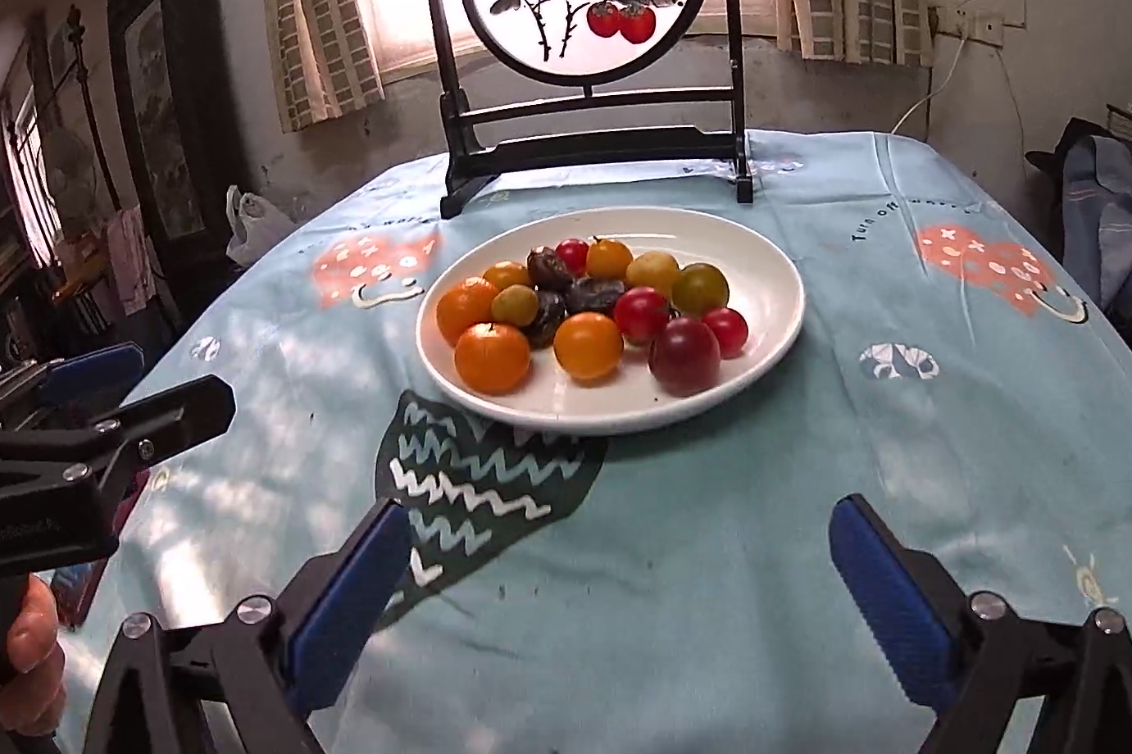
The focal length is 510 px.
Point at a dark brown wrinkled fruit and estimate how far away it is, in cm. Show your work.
Position in the image: (546, 268)
Opposite edges: (531, 250), (563, 291)
Span in pixels = sqrt((563 - 531)**2 + (291 - 250)**2) = 52 px
True span ~ 3.7 cm
Distance = focal length * true span / span in pixels = 510 * 3.7 / 52 = 36.3 cm
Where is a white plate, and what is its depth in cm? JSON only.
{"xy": [632, 390], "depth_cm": 28.6}
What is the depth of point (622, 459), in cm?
25.6
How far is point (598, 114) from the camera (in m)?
1.114
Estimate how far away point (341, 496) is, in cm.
25.1
